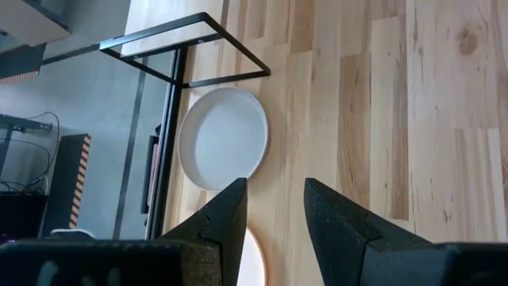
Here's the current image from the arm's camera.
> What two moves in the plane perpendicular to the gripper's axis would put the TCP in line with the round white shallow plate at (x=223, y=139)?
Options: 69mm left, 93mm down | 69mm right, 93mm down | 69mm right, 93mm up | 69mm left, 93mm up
69mm left, 93mm down
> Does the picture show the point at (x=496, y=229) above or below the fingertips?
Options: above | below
below
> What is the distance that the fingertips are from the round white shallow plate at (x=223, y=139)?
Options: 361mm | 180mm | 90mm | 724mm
361mm
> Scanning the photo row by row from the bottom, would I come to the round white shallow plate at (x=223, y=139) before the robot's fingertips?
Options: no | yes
no
